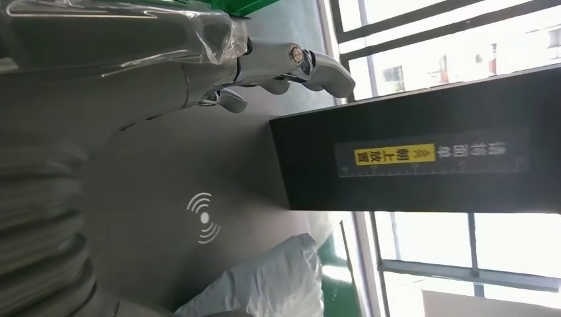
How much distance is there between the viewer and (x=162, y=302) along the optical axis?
22.6 centimetres

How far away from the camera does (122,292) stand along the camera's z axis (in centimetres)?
19.8

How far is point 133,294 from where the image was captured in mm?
206
